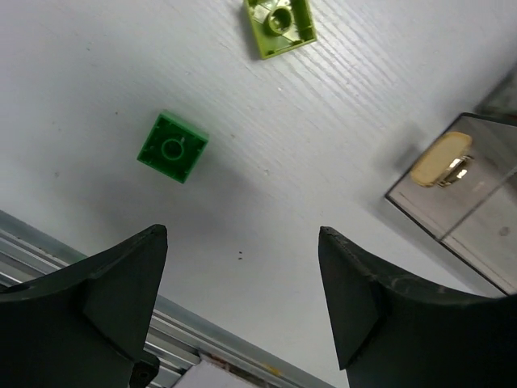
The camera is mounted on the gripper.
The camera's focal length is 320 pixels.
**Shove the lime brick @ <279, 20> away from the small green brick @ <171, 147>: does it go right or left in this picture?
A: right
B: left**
A

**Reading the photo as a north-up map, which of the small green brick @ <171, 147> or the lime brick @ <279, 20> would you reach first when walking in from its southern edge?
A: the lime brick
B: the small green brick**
B

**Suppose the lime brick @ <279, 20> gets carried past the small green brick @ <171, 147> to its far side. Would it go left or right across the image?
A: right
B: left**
B

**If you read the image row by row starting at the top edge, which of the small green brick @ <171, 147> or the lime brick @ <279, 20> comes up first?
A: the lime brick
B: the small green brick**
A

